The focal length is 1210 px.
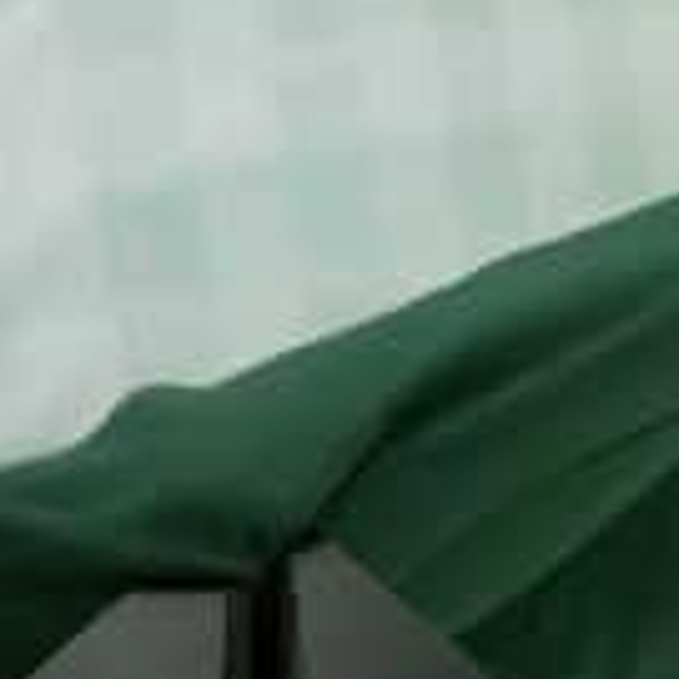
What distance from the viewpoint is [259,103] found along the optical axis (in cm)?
44.0

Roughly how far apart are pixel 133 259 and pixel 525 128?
7.46 inches

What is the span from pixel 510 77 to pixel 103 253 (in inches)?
7.83

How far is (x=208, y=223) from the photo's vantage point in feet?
1.41

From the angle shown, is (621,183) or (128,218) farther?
(621,183)

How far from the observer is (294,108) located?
0.45 meters

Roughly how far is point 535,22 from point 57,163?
225 mm

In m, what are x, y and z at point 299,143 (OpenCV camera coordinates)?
(-0.015, -0.073, 0.449)

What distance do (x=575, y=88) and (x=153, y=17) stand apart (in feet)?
0.66

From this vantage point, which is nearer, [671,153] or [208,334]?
[208,334]

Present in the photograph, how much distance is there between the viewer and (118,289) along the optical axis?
0.41 metres

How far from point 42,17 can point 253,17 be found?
0.266 ft

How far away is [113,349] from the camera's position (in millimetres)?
408

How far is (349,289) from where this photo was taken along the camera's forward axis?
1.518ft

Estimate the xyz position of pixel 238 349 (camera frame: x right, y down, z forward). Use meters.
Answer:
(-0.036, 0.004, 0.435)

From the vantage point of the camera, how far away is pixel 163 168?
0.42 meters

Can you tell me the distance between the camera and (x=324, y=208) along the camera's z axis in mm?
456

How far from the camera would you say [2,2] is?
38.7 centimetres

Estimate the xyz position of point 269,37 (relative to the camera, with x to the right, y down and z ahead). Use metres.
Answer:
(-0.026, -0.110, 0.443)

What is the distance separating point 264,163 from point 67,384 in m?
0.11

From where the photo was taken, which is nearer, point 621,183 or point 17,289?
point 17,289
